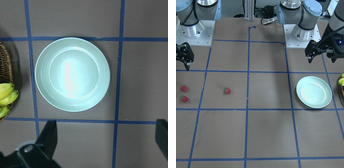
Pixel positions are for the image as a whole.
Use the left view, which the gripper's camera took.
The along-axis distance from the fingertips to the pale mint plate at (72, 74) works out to 29.1 cm.
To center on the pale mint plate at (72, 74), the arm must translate left.
